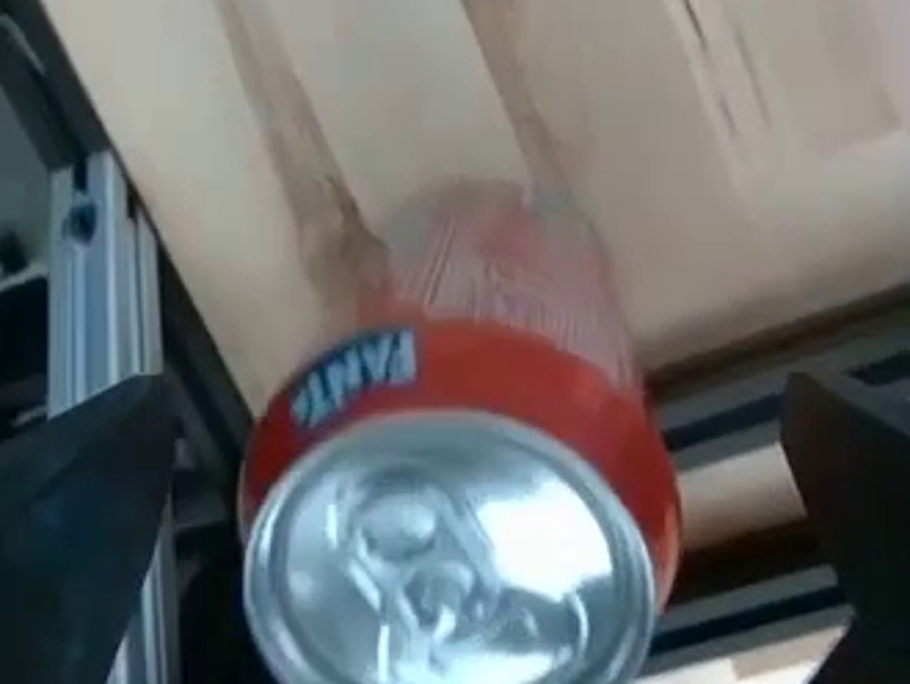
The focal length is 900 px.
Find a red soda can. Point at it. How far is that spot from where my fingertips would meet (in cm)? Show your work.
Where the fingertips would meet: at (507, 424), depth ≈ 10.9 cm
Red soda can: at (461, 495), depth ≈ 11.7 cm
Forward = object depth − fingertip depth = 11.7 − 10.9 = 0.8 cm
Right of the fingertips ≈ -0.5 cm
Down from the fingertips ≈ 1.1 cm
Total distance = √(forward² + right² + down²) = √(0.8² + (-0.5)² + 1.1²) = 1.4 cm
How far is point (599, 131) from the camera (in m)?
0.218
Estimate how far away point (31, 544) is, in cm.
7.4
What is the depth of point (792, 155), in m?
0.213
